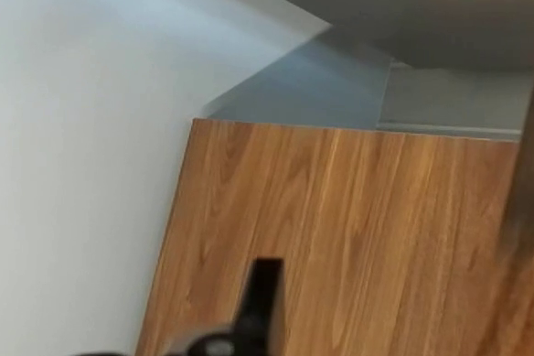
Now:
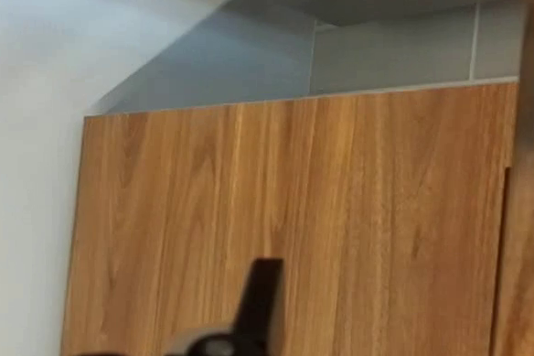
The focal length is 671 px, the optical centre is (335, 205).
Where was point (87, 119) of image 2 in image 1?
[195, 120]
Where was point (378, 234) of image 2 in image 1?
[442, 249]
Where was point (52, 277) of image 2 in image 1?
[147, 250]
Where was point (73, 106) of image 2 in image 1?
[184, 108]
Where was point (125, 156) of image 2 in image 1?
[227, 156]
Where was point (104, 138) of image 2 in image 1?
[210, 139]
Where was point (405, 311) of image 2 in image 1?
[457, 311]
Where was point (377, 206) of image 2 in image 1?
[444, 226]
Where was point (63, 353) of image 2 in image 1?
[146, 316]
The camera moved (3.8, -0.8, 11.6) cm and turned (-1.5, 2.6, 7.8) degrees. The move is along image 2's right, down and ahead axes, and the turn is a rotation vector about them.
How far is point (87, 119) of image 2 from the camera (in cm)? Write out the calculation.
Match in image 1: (195, 120)
Lens distortion: small
Corrected for the turn = (195, 120) rotated by (1.5, -2.6, -7.8) degrees = (151, 123)
Shift in x = 151 − 87 = 64 px
Pixels from centre = 151 − 335 = -184 px
Depth = (focal length × move right − pixels from centre × move ahead) / shift = (671 × 3.8 − (-184) × 11.6) / 64 = (2549.8 − (-2134.4)) / 64 = 4684.2 / 64 = 73.2 cm
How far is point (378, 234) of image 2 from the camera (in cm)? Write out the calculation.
Match in image 1: (442, 249)
Lens distortion: small
Corrected for the turn = (442, 249) rotated by (1.5, -2.6, -7.8) degrees = (415, 218)
Shift in x = 415 − 378 = 37 px
Pixels from centre = 415 − 335 = 80 px
Depth = (focal length × move right − pixels from centre × move ahead) / shift = (671 × 3.8 − 80 × 11.6) / 37 = (2549.8 − 928) / 37 = 1621.8 / 37 = 43.8 cm
